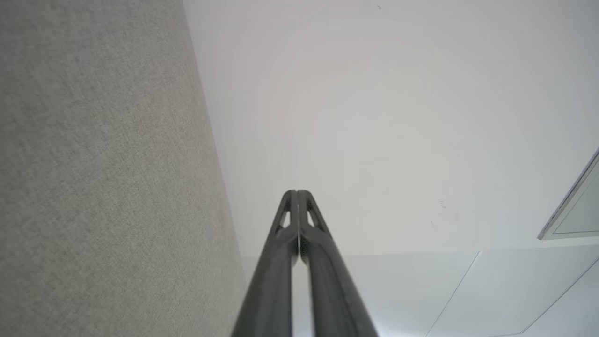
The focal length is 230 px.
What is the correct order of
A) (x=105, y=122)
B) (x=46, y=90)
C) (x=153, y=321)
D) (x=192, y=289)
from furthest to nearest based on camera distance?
(x=192, y=289) > (x=153, y=321) > (x=105, y=122) > (x=46, y=90)

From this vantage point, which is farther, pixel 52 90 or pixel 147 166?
pixel 147 166

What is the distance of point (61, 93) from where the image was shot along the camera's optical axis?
5.31 inches

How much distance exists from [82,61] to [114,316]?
0.620ft

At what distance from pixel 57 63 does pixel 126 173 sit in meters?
0.09

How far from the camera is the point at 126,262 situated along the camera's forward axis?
0.604 feet

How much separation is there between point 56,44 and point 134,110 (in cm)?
7.1

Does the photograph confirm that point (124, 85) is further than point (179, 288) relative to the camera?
No

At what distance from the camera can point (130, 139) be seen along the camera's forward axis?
0.630 feet

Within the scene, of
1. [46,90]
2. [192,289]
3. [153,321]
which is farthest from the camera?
[192,289]

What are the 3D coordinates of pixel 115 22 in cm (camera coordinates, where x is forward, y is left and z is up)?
(17.7, 14.6, 10.9)

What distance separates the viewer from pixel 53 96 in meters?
0.13

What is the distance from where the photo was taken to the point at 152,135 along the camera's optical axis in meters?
0.22

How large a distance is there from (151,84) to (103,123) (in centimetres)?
7.4

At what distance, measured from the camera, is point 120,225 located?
17.8cm

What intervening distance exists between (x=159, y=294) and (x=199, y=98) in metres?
0.25

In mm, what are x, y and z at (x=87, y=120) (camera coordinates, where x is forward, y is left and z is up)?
(153, 144, 27)

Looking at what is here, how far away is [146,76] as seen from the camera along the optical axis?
0.21m

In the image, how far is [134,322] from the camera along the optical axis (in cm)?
19.1

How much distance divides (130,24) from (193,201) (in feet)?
0.66

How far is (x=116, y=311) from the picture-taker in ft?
0.57

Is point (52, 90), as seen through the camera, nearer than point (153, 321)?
Yes

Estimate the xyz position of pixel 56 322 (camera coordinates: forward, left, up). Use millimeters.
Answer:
(130, 148, -99)
